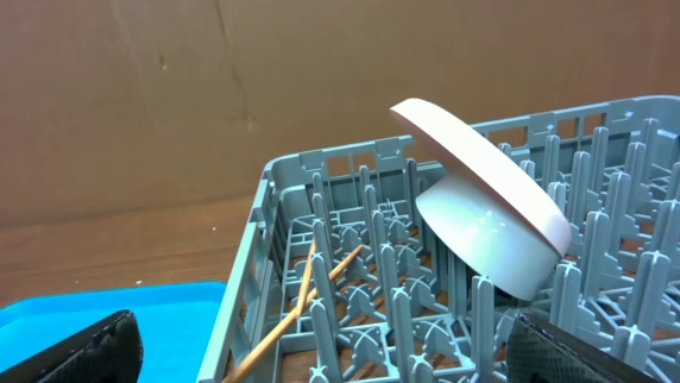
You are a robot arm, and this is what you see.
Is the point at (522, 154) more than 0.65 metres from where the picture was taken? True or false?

False

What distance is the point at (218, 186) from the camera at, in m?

0.633 metres

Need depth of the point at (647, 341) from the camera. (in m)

0.192 metres

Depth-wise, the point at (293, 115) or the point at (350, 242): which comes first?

The point at (350, 242)

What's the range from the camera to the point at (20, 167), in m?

0.615 metres

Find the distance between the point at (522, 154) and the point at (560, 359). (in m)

0.444 metres

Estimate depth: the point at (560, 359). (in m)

0.077 metres

